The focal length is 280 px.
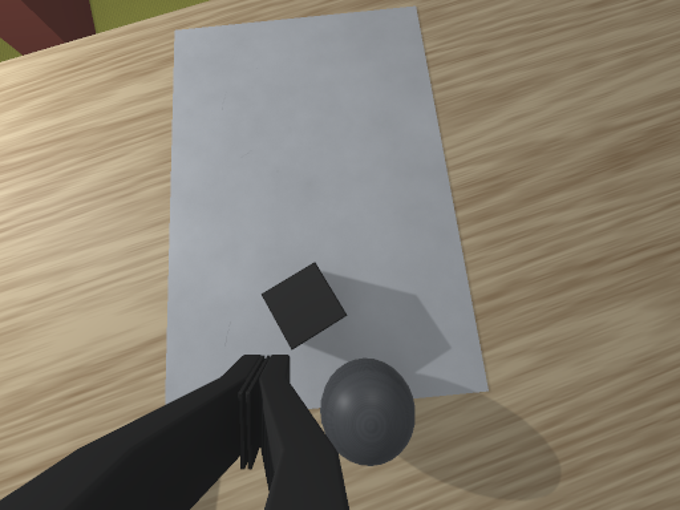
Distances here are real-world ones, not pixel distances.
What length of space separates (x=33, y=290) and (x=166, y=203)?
0.140m

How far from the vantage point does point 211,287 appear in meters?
0.256

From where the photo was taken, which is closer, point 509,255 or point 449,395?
point 449,395

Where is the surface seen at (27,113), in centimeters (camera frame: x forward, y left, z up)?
(29.9, 32.9, 14.9)

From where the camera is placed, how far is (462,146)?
280 millimetres

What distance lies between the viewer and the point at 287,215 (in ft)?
0.881

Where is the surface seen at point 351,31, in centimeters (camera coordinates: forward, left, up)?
(31.0, -1.2, 24.4)

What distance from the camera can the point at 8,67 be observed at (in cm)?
31.1

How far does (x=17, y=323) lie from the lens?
255 mm

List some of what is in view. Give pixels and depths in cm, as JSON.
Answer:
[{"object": "cube", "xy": [303, 306], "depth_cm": 20.6}, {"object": "ball", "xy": [368, 412], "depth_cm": 17.2}]

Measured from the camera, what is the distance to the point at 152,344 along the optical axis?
0.249 metres

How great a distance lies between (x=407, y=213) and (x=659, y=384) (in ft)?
0.818

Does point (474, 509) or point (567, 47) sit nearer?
point (474, 509)

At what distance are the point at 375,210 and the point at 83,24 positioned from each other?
147.5 centimetres

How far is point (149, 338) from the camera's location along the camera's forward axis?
0.250 meters

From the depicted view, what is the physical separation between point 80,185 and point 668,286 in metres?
0.554

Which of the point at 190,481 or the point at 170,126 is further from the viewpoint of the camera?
the point at 170,126

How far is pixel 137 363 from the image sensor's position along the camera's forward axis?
0.806 feet
